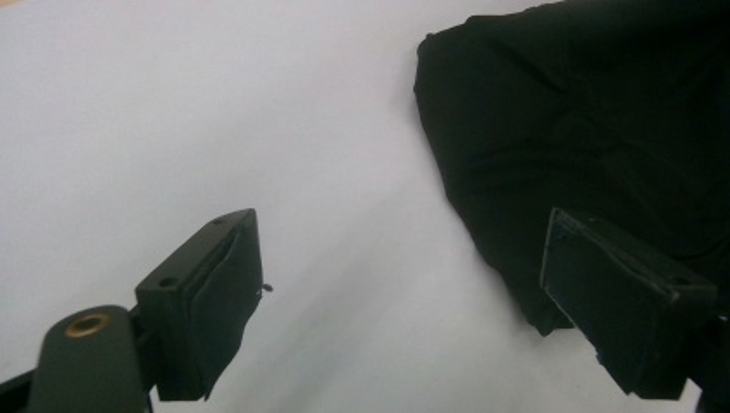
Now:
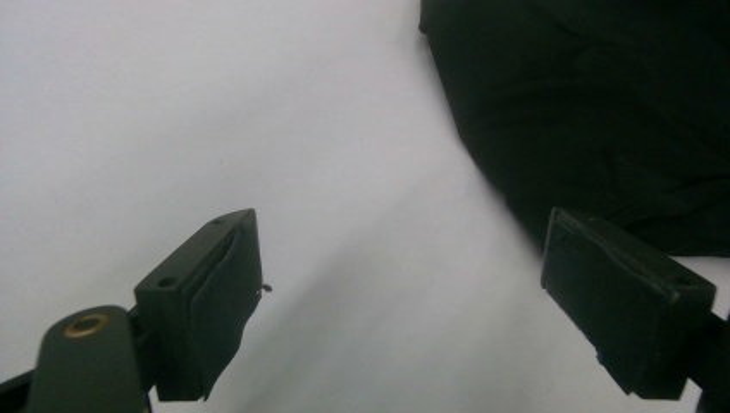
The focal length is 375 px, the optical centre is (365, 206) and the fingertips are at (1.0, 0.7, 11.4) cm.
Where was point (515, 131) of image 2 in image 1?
[503, 192]
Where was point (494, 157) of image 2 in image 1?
[482, 217]
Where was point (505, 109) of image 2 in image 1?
[493, 171]
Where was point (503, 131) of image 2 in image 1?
[491, 192]
